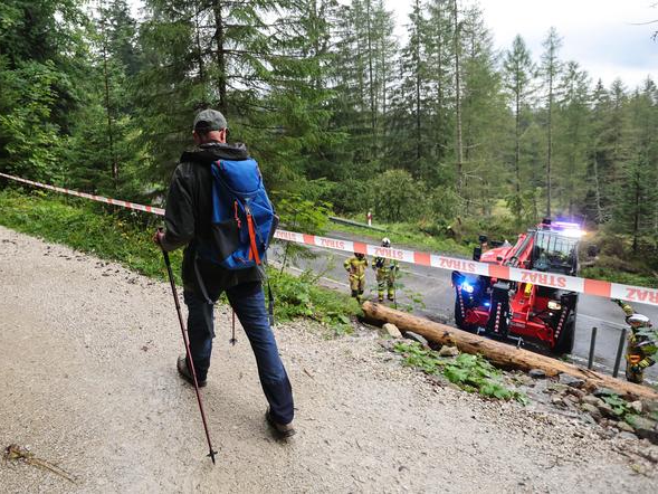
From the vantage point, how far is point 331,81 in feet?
88.7

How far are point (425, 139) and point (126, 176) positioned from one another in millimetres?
22727

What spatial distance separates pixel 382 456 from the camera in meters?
3.19

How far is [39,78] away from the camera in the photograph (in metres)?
14.6

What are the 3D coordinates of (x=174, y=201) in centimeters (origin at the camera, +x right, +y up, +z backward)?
(-110, 32, -280)

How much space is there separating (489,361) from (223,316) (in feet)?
13.3

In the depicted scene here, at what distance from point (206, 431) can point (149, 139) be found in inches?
302

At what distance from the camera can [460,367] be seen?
16.2 feet

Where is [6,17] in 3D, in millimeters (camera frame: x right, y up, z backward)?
(-11265, 8003, -13469)

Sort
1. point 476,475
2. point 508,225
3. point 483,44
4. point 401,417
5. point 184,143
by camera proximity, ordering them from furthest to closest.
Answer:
point 483,44, point 508,225, point 184,143, point 401,417, point 476,475

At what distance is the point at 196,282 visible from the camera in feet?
10.1

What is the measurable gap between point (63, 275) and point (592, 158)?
49.0 meters

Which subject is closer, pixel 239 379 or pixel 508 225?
pixel 239 379

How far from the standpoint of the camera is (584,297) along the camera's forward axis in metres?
14.7

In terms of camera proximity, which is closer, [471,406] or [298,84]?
[471,406]

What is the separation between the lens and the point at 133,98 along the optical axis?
350 inches

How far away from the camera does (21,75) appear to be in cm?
1467

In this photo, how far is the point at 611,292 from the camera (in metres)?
4.09

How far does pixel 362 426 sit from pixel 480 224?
23.2 m

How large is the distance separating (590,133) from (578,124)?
150cm

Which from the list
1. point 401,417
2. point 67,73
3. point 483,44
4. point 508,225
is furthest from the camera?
point 483,44

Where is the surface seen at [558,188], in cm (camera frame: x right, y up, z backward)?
(2511, 645, -4486)

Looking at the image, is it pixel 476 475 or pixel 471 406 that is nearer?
pixel 476 475
